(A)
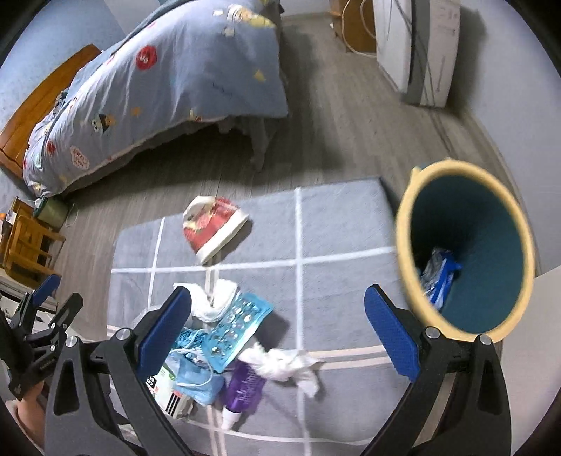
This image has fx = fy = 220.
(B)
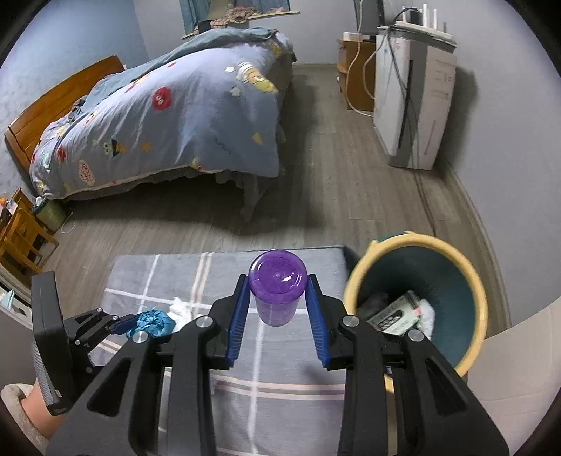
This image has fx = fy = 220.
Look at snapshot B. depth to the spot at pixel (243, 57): 49 cm
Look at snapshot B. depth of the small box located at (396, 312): 39 cm
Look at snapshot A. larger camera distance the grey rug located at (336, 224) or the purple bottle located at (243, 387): the grey rug
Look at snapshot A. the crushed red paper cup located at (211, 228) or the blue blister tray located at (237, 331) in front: the blue blister tray
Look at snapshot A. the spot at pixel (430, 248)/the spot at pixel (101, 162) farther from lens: the spot at pixel (101, 162)
